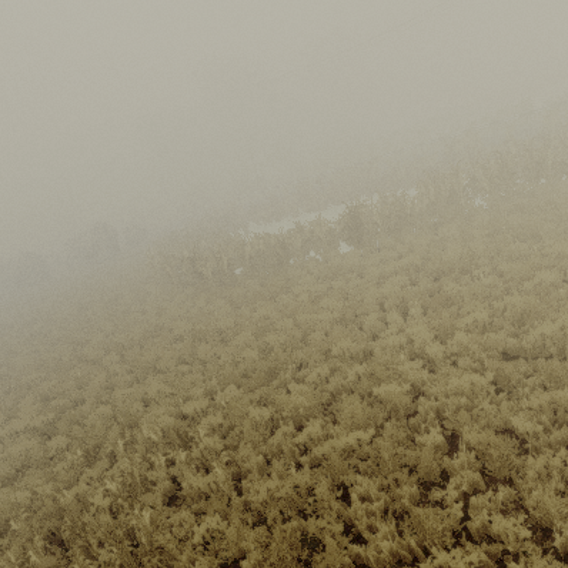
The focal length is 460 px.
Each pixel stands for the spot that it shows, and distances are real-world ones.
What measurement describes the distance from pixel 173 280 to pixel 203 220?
16110 mm

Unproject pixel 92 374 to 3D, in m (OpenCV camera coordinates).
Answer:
(-6.39, 3.04, 14.62)

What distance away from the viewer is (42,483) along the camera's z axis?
8.97 m

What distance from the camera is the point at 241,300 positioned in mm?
17062

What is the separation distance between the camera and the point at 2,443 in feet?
38.9

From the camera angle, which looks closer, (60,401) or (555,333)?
(555,333)

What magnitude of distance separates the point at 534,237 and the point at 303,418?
9.86 m

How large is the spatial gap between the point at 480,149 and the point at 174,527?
1109 inches

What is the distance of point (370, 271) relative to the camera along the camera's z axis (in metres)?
14.8

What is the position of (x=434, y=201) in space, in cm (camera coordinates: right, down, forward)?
(601, -316, 1930)

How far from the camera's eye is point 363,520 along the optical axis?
574cm

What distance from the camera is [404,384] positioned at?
25.7 ft

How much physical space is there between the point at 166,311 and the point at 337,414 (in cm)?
1116

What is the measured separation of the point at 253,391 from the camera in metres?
9.97

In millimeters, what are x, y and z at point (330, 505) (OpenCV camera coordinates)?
(661, 3196, 6214)

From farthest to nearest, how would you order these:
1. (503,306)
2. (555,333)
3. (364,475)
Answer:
(503,306)
(555,333)
(364,475)

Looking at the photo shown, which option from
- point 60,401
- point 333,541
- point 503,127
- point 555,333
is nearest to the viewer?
point 333,541

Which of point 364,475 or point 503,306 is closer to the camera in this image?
point 364,475

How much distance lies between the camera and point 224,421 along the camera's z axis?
873cm

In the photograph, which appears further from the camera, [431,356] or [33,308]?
[33,308]
